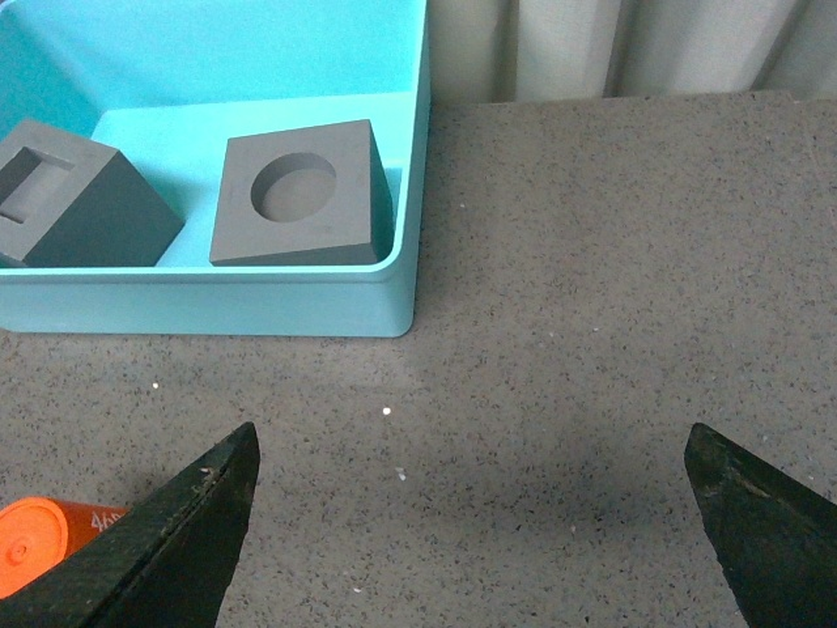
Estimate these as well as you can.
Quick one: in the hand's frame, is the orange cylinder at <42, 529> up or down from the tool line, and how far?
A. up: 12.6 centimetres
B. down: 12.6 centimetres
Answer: B
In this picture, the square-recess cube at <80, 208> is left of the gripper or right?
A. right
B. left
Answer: B
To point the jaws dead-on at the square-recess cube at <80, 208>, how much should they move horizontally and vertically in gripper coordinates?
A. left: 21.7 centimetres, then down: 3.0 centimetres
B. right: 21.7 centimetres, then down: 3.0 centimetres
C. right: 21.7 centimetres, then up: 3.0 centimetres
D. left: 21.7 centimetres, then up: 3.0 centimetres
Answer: A
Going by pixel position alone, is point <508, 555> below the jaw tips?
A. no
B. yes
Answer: B
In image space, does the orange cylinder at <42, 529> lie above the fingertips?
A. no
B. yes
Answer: A
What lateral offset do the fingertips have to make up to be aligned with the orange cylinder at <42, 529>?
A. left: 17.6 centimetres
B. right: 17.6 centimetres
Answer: A
